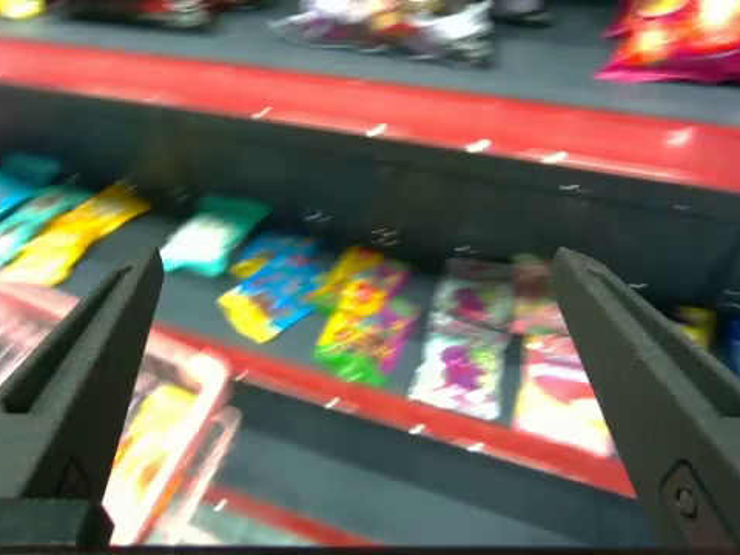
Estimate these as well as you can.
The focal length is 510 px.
- Could you estimate how far the point at column 717, row 87 is from the camera? A rough figure will do.
- 45 centimeters.
- what is distance of the point at column 736, row 39 to the camera
A rough figure will do.
- 43 centimeters.
- The point at column 366, row 100 from the point at column 717, row 87, distance? A rough figure will do.
- 29 centimeters.
- How far into the scene is the point at column 731, row 71, counting from the camera? A rough figure will do.
- 44 centimeters.
- is the point at column 366, row 100 behind the point at column 88, row 51 depth-wise
Return a boolean.
- False
- The point at column 326, row 79 is how far from the camera? A rough figure will do.
- 47 centimeters.
